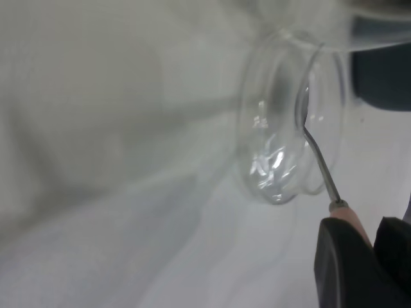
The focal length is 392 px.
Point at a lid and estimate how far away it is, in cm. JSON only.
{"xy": [282, 121], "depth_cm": 21.8}
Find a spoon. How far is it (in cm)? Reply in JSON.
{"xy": [318, 157], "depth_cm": 27.8}
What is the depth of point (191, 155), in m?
0.15
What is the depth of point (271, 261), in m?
0.24
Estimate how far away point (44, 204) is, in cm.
10.4
